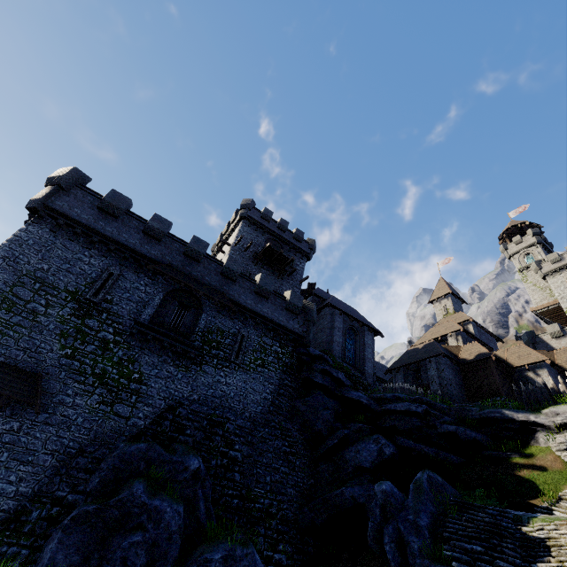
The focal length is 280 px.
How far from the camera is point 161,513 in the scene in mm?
10508

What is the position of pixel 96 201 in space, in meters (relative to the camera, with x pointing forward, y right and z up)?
(18.78, -12.41, 5.43)

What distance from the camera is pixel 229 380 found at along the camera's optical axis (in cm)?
1841

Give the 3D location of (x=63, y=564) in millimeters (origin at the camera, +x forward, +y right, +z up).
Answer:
(9203, -7147, -9131)

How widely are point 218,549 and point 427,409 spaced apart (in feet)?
49.0

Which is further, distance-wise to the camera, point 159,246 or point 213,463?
point 159,246

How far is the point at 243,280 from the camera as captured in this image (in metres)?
22.5

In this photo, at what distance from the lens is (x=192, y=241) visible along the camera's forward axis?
824 inches

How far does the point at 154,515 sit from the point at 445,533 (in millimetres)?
10891

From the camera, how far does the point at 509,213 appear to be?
6538 cm

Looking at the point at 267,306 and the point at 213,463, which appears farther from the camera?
the point at 267,306

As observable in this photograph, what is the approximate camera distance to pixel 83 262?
55.6 ft

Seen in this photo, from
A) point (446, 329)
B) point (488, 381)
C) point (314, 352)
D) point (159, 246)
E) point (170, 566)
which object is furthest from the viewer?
point (446, 329)

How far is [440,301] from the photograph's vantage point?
46281mm

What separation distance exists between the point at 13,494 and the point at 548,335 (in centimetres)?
5489

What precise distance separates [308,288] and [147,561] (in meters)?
29.6

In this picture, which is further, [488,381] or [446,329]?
[446,329]

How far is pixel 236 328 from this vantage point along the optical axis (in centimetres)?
2053

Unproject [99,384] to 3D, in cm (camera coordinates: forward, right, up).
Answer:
(1458, -945, -517)

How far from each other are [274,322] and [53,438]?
46.0 feet

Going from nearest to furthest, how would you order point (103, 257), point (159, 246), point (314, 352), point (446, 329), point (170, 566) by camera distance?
point (170, 566)
point (103, 257)
point (159, 246)
point (314, 352)
point (446, 329)

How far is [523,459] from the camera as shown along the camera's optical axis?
662 inches

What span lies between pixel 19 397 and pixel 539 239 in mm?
74540
